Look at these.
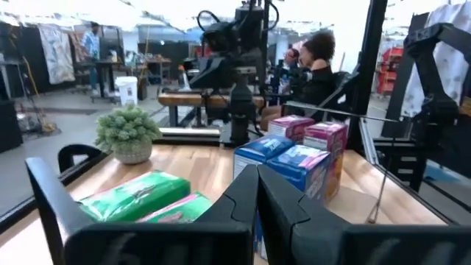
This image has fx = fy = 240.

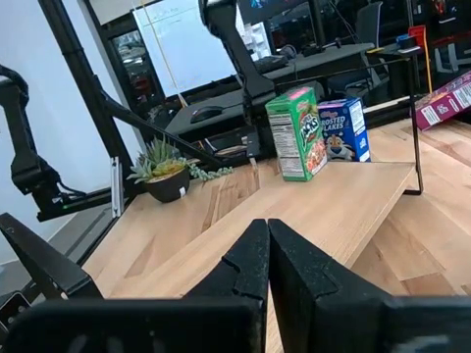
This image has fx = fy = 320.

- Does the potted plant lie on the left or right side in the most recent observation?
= left
